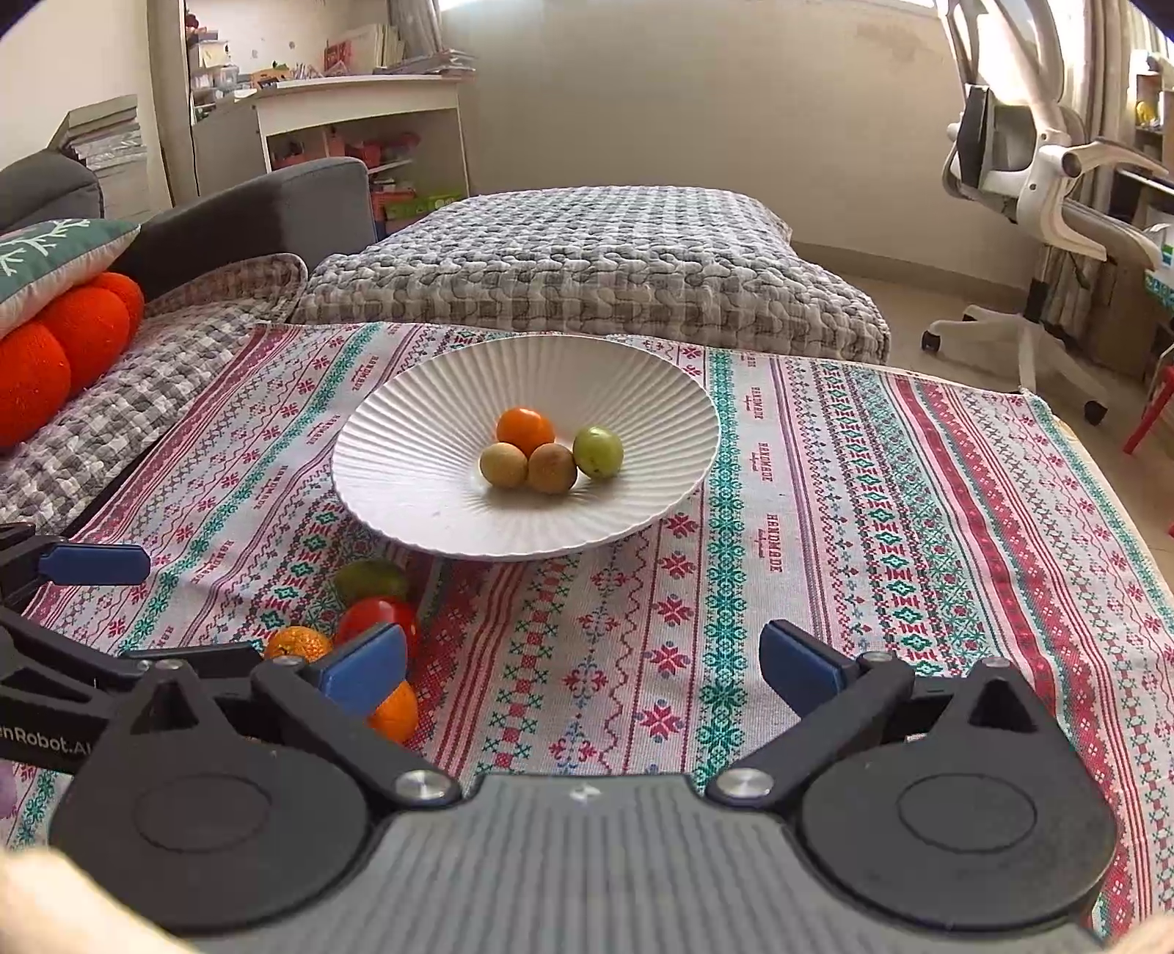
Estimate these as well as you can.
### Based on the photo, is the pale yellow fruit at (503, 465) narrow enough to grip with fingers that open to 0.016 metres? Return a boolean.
false

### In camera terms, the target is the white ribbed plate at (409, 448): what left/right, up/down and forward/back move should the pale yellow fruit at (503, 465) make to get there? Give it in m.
left by 0.058 metres, up by 0.011 metres and forward by 0.017 metres

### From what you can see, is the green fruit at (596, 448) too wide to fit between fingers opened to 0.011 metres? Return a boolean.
true

